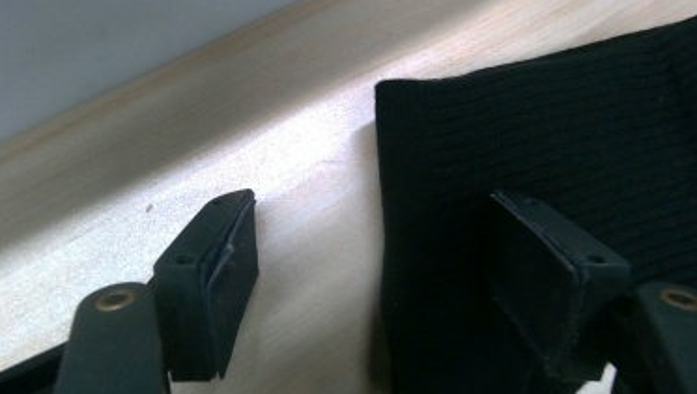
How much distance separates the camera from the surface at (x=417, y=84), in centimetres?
9.8
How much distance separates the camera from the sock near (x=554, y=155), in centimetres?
9.8
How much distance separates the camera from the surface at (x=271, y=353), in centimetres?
10.2
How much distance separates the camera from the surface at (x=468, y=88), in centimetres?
9.8
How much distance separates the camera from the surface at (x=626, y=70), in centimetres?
10.5
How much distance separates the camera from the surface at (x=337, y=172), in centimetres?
11.4
